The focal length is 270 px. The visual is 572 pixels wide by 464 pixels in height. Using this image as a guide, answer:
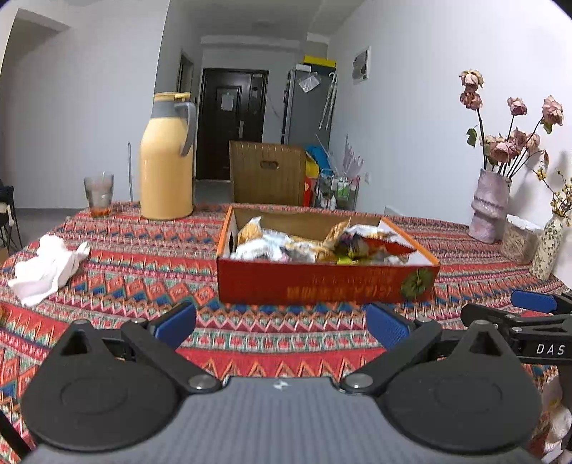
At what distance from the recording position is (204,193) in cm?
380.0

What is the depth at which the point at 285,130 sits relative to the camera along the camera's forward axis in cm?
303.0

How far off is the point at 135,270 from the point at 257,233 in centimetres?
21.3

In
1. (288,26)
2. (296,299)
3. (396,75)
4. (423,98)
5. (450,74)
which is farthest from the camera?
(288,26)

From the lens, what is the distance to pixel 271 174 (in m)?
1.275

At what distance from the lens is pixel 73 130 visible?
2.159 meters

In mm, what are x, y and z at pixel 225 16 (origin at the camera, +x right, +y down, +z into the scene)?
(-817, -3196, 2794)

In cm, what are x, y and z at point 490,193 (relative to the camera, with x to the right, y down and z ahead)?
(67.2, -14.6, 65.9)

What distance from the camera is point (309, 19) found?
8.812 feet

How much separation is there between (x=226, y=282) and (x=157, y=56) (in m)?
2.842

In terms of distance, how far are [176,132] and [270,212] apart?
0.961 ft

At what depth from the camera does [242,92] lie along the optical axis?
13.983ft

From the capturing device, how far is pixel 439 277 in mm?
464

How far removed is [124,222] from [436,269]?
0.659 metres

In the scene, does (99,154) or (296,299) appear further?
(99,154)

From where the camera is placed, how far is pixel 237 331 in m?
0.295

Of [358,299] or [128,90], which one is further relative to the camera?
[128,90]
